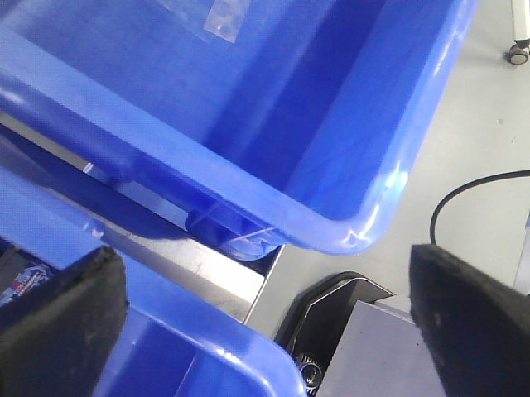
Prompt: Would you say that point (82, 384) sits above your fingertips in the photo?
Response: no

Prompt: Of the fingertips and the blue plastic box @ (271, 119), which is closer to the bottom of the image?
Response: the fingertips

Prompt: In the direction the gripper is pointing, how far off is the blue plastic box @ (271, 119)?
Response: ~24.2cm

